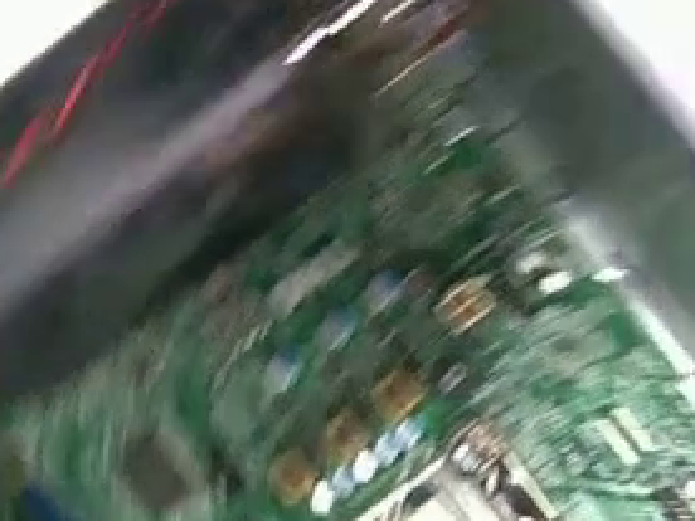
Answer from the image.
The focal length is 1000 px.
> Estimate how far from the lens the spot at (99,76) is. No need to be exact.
Somewhere near 14cm.
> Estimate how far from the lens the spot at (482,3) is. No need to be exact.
Somewhere near 21cm.
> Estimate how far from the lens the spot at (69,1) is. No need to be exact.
Somewhere near 13cm.
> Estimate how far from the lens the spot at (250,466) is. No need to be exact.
Somewhere near 28cm.
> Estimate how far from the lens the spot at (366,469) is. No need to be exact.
Somewhere near 27cm.
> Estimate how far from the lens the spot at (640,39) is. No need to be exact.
Somewhere near 14cm.
